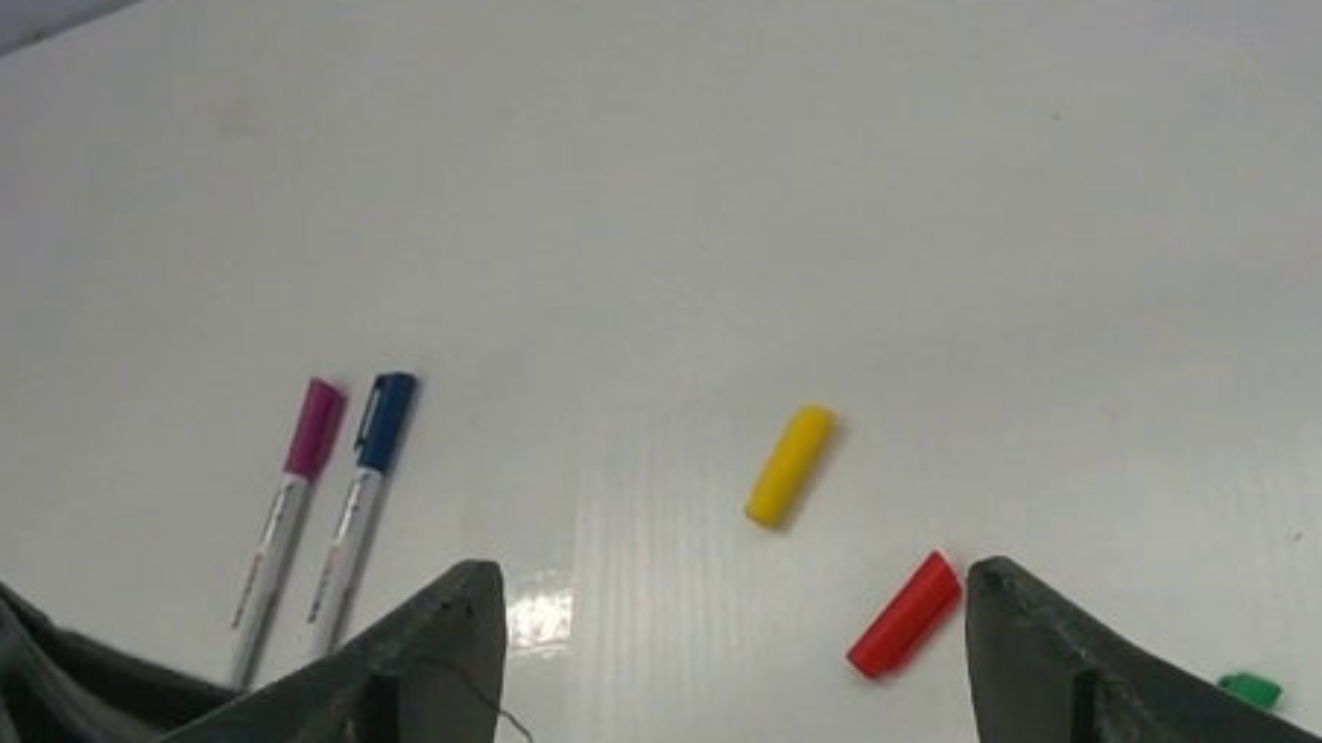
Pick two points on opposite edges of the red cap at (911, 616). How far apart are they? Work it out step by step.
True span ~ 4.0 cm
Edges: (863, 675), (951, 569)
Span in the image = sqrt((951 - 863)**2 + (675 - 569)**2) = 138 px
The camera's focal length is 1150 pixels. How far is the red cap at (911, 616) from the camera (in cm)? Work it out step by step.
Distance = focal length * true span / span in the image = 1150 * 4.0 / 138 = 33.3 cm
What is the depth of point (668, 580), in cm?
38.0
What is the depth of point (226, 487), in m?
0.475
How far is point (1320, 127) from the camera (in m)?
0.352
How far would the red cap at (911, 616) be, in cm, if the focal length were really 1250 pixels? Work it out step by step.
Distance = focal length * true span / span in the image = 1250 * 4.0 / 138 = 36.2 cm
